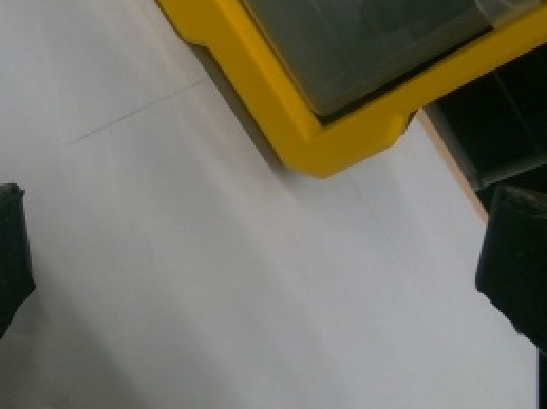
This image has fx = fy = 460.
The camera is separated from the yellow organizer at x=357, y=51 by 17 centimetres.
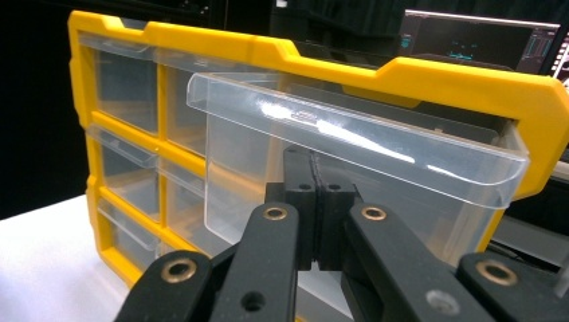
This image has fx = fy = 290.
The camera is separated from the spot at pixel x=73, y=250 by 41 centimetres.
